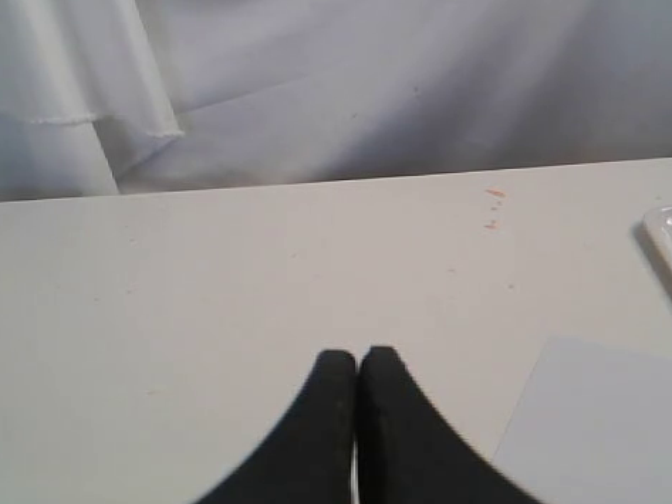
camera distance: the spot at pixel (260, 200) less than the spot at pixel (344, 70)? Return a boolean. True
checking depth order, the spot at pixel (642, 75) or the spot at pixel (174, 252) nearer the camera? spot at pixel (174, 252)
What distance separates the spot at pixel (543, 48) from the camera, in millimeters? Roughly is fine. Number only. 770
